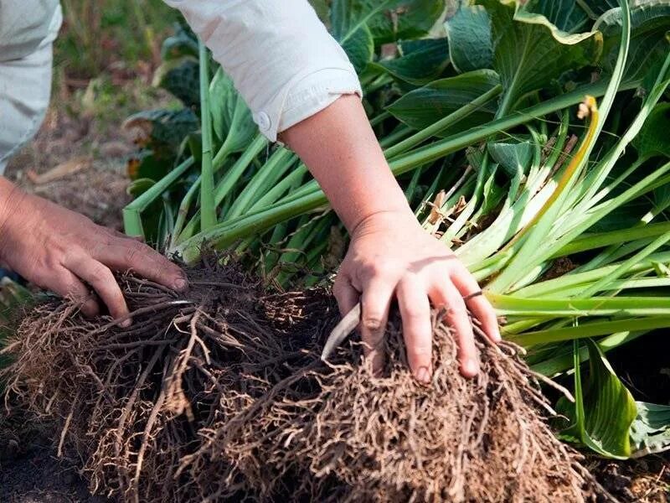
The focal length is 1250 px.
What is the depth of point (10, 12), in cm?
168.0
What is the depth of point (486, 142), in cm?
155.3
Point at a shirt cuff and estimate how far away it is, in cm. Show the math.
Position in the image: (315, 95)
Edges: (260, 129), (353, 71)
Apparent span = √((353 - 260)² + (129 - 71)²) = 110 px
Physical span ≈ 11.5 cm
Distance = focal length × physical span / apparent span = 1250 × 11.5 / 110 = 130.7 cm
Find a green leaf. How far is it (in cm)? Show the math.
Position in the image: (600, 407)
Edges: (587, 339), (610, 457)
Apparent span = √((610 - 587)² + (457 - 339)²) = 120 px
Physical span ≈ 13.1 cm
Distance = focal length × physical span / apparent span = 1250 × 13.1 / 120 = 136.5 cm
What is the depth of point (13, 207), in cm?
142.8
